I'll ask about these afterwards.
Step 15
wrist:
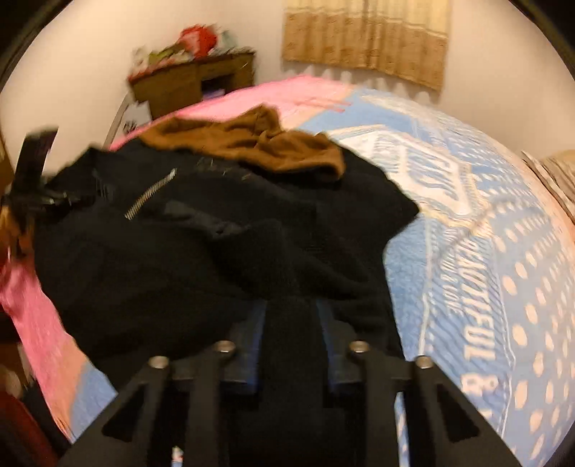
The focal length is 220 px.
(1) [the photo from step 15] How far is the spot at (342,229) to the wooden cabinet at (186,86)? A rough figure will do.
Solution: 172 cm
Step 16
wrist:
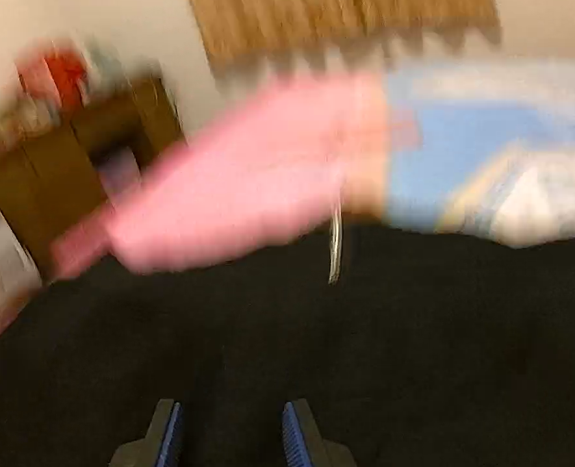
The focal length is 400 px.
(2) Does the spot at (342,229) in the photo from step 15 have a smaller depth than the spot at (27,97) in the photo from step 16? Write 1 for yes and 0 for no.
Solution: 1
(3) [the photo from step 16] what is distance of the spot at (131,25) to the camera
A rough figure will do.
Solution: 189 cm
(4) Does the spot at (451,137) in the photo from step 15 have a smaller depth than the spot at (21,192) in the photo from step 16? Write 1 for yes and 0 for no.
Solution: 1
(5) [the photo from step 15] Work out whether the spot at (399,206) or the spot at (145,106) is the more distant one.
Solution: The spot at (145,106)
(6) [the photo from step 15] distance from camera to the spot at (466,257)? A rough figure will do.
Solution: 18 cm
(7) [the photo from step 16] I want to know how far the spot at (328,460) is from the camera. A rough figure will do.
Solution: 8 cm
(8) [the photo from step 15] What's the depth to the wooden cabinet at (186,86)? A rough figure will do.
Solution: 116 cm
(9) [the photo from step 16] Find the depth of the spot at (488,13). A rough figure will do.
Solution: 145 cm
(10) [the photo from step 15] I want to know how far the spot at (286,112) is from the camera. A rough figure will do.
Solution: 42 cm
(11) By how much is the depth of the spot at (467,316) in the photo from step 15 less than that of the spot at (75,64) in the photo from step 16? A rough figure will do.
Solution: 164 cm
